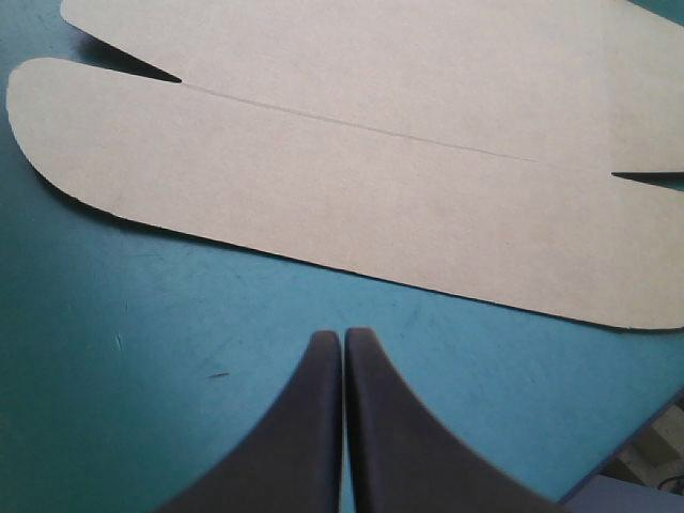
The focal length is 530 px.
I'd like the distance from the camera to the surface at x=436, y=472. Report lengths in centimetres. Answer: 6.5
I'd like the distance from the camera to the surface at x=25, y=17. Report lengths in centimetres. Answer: 37.1
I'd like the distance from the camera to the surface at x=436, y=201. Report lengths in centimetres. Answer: 32.2
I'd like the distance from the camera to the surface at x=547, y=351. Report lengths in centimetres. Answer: 27.9
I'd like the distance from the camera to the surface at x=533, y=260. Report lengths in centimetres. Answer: 30.7
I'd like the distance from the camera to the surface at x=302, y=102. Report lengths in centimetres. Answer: 35.4
